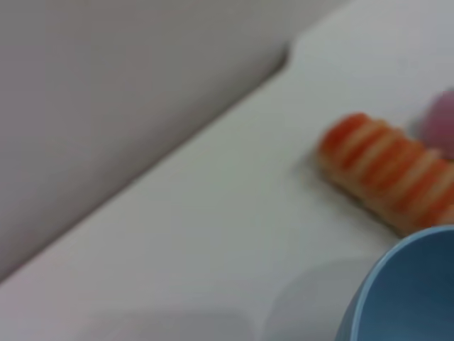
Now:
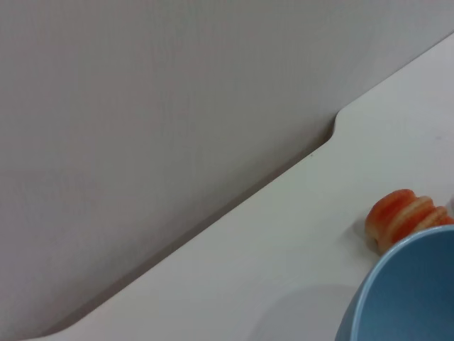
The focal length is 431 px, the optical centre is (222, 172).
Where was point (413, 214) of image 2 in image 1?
[367, 139]
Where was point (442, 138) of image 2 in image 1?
[401, 59]
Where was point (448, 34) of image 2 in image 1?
out of view
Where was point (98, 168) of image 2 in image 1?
out of view
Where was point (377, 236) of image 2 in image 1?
[329, 166]
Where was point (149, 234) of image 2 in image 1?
[85, 187]
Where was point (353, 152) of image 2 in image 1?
[307, 81]
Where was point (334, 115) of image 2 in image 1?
[287, 44]
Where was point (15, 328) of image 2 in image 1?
out of view
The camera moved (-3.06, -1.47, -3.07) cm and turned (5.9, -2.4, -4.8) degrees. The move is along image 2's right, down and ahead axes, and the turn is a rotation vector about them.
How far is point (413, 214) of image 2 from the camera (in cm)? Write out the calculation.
Match in image 1: (367, 139)
Lens distortion: small
With the camera's turn undone = (367, 139) rotated by (-5.9, 2.4, 4.8) degrees = (388, 196)
Shift in x = 388 - 413 = -25 px
Pixels from centre = 388 - 222 = 166 px
Depth = (focal length × move right - pixels from centre × move ahead) / shift = (431 × (-3.06) - 166 × (-3.07)) / (-25) = (-1318.86 - (-509.62)) / (-25) = -809.24 / (-25) = 32.4 cm
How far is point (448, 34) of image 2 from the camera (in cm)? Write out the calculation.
Match in image 1: out of view, so can't triangulate
Depth ≈ 61.3 cm
